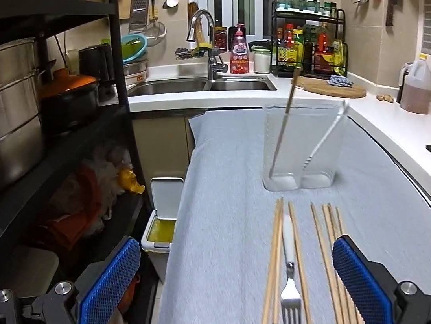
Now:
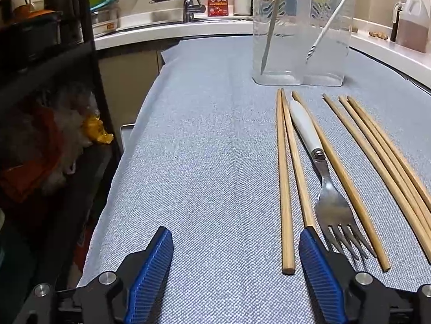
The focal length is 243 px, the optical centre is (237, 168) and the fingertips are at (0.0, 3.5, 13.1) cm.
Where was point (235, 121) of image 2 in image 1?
[246, 236]
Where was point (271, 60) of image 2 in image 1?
[277, 166]
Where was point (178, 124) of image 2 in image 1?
[210, 233]
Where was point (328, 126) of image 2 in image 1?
[306, 237]
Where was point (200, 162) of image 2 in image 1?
[224, 266]
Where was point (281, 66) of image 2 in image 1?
[285, 167]
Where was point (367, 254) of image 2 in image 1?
out of view
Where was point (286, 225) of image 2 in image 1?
[266, 307]
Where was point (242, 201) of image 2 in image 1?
[244, 293]
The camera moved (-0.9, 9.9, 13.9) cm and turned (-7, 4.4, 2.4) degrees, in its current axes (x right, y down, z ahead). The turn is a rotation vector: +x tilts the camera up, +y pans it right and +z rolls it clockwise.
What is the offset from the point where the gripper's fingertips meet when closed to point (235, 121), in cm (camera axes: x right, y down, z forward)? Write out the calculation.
Match in image 1: (246, 236)
Lens distortion: small
Without the rotation = (246, 236) rotated by (7, -4.4, -2.4) degrees = (229, 205)
Parallax in y = 205 - 121 = 84 px
Pixels from centre = 205 - 168 = 37 px
Depth = (focal length · move down - pixels from centre · move ahead) / parallax = (243 · 9.9 - 37 · 13.9) / 84 = (2405.7 - 514.3) / 84 = 1891.4 / 84 = 22.5 cm
Right of the camera = (x - centre x) · depth / focal length = (235 - 237) · 22.5 / 243 = -0.2 cm
Down from the camera = (y - centre y) · depth / focal length = (121 - 168) · 22.5 / 243 = -4.4 cm
Offset = (right, down, depth) - fingertips = (-0.2, -4.4, 22.5) - (0.0, 3.5, 13.1) = (-0.2, -7.9, 9.4) cm
Between the fingers? no
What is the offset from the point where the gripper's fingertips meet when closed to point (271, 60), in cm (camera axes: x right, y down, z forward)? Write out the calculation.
Match in image 1: (277, 166)
Lens distortion: too large to triangulate
Depth by eye ≈ 30.5 cm
Right of the camera ≈ 4.6 cm
Down from the camera ≈ -14.7 cm
Offset = (right, down, depth) - fingertips = (4.6, -14.7, 30.5) - (0.0, 3.5, 13.1) = (4.6, -18.2, 17.4) cm
Between the fingers? no
